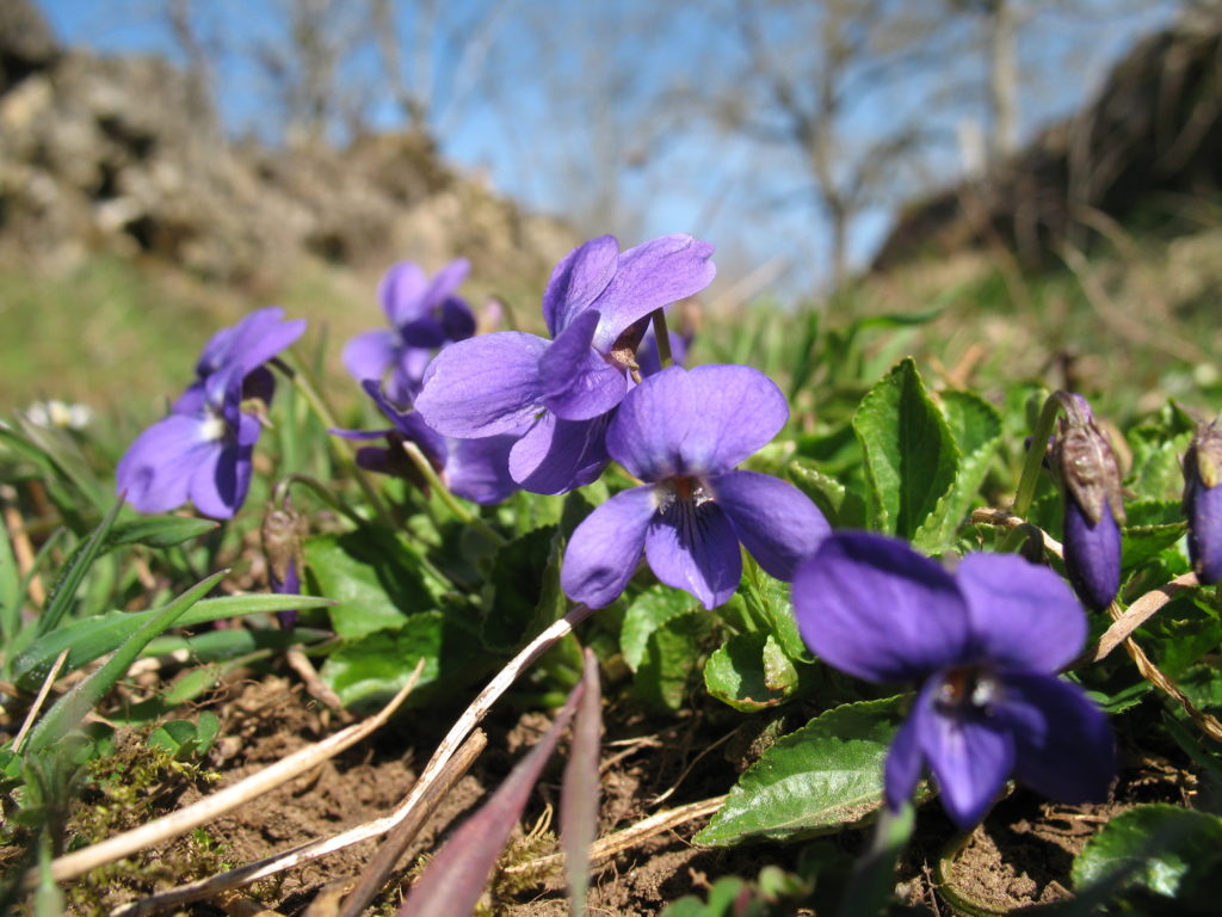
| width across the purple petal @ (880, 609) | 0.4 inches |
